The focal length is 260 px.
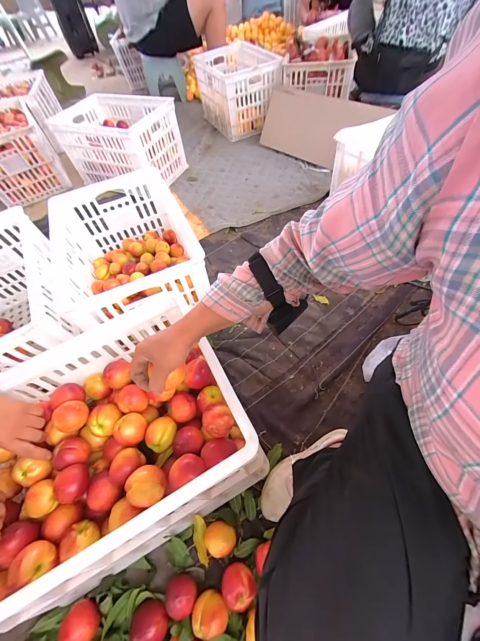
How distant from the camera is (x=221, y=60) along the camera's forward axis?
152.5 centimetres

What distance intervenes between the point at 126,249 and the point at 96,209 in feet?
0.491

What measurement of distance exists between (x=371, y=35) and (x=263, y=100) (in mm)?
529

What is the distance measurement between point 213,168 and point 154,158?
0.980 feet

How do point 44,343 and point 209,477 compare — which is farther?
point 44,343

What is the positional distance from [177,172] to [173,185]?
0.092m

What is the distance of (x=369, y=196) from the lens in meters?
0.220

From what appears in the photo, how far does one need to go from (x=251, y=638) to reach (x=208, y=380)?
0.423 m

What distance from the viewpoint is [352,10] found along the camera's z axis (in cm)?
130.3

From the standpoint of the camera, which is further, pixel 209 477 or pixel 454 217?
pixel 209 477

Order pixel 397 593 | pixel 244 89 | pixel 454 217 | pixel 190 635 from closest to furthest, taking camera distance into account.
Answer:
pixel 454 217 → pixel 397 593 → pixel 190 635 → pixel 244 89

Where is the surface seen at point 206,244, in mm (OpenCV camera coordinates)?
(-135, -301, 1049)

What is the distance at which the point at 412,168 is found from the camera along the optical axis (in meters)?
0.178

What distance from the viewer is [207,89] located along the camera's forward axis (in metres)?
1.449

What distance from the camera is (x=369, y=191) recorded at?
22.0 centimetres

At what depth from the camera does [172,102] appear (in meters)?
1.164

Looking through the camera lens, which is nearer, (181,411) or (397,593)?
(397,593)

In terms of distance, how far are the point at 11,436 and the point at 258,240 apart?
91.7cm

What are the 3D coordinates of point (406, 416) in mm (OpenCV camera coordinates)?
(196, 113, 309)

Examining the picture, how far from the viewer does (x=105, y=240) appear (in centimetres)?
95.1

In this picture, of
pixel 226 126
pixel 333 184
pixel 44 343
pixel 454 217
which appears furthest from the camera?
pixel 226 126

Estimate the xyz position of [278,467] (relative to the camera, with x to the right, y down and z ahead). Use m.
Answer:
(0.085, 0.324, 0.583)

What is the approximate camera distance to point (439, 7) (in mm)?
1023
